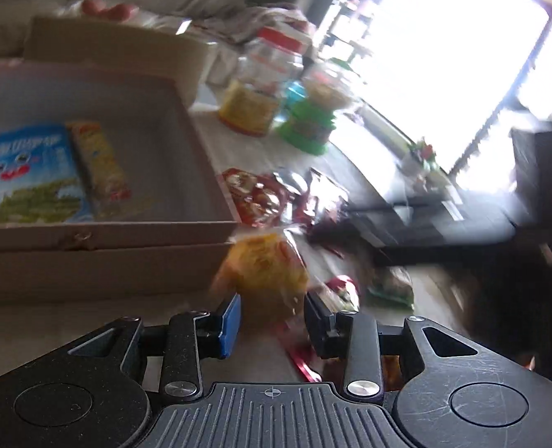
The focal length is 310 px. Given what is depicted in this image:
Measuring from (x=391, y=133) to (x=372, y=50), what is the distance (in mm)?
973

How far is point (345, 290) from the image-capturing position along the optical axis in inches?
9.75

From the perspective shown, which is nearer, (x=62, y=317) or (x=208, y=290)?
(x=62, y=317)

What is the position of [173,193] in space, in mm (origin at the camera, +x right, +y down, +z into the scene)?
(-81, -24, 236)

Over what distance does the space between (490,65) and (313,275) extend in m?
2.928

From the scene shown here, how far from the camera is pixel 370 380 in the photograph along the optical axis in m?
0.063

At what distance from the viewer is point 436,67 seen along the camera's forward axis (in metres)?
2.411

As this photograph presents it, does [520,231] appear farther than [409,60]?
No

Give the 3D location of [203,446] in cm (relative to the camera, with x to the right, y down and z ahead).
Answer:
(-1.2, 3.9, 4.2)

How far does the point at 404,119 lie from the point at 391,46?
0.803 metres

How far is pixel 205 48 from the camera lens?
316mm

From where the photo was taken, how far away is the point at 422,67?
2524 mm

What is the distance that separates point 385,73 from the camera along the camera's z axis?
2.871 meters

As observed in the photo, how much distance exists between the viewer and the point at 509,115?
201.4 centimetres

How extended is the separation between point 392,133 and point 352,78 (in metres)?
2.758

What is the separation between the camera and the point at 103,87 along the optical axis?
9.17 inches

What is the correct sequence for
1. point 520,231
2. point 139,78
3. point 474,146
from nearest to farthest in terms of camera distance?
point 520,231, point 139,78, point 474,146

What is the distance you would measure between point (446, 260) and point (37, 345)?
217 millimetres

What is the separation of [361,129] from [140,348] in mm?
3167

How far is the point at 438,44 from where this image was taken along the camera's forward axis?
2.297 m

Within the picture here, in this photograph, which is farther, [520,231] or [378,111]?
[378,111]

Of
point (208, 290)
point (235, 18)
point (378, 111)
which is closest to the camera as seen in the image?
point (208, 290)

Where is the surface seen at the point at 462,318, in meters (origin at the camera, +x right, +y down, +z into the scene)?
(0.229, 0.115, 0.319)
